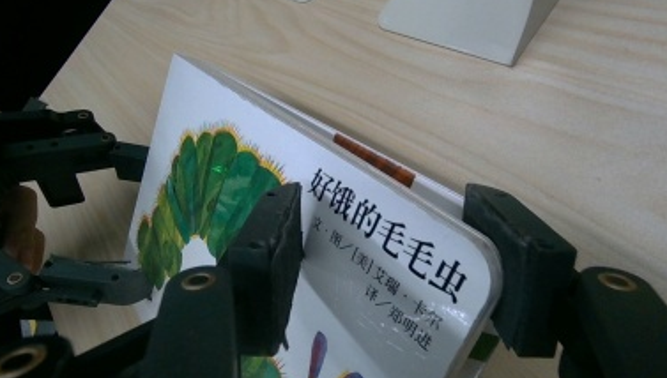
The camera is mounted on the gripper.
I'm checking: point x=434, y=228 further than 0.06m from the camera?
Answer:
Yes
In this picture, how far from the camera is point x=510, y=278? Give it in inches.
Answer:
That's 2.8in.
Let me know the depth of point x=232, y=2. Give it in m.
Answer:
0.295m, roughly.
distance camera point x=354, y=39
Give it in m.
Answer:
I'd estimate 0.217m.
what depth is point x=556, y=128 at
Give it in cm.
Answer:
14.6cm, roughly.
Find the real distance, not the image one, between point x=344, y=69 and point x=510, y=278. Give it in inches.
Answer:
6.6in or so.
